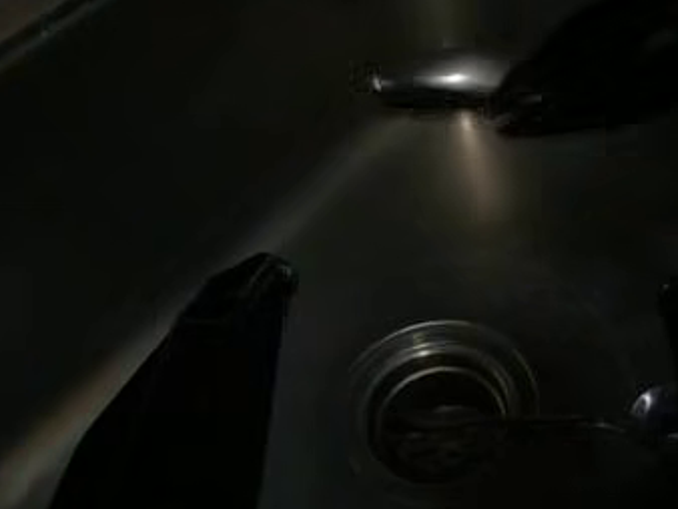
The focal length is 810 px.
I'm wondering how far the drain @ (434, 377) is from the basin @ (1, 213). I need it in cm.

23.4 centimetres

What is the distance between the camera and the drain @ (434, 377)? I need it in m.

0.447 metres

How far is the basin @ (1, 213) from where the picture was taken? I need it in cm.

37.4 centimetres

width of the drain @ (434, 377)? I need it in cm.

9.8 centimetres

